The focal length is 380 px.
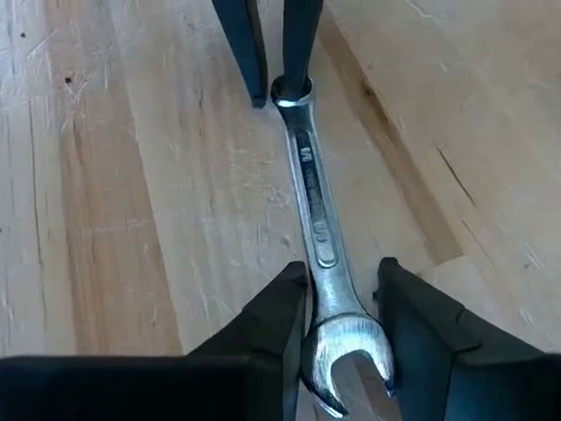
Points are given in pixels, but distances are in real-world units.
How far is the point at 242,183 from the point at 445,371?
0.262ft

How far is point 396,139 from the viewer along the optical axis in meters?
0.12

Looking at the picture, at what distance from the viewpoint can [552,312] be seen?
0.305 ft

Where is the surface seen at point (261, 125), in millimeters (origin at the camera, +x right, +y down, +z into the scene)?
(-6, -28, 128)

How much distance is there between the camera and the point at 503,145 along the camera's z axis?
11.3 cm

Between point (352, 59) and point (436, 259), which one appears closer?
point (436, 259)

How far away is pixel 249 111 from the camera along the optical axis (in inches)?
5.15

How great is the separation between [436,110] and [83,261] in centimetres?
12.0

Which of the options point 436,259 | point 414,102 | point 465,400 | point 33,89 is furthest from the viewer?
point 33,89

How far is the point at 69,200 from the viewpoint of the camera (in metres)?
0.13

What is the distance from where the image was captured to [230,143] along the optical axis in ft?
0.42

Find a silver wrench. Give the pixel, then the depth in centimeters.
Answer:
[319,239], 10.5 centimeters

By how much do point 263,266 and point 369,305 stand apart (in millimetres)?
32

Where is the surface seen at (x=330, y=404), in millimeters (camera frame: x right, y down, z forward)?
(12, 46, 88)

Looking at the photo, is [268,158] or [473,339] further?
[268,158]

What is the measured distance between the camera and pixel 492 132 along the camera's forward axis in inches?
4.54

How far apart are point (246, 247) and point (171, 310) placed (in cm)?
2.7

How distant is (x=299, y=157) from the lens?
0.383 ft
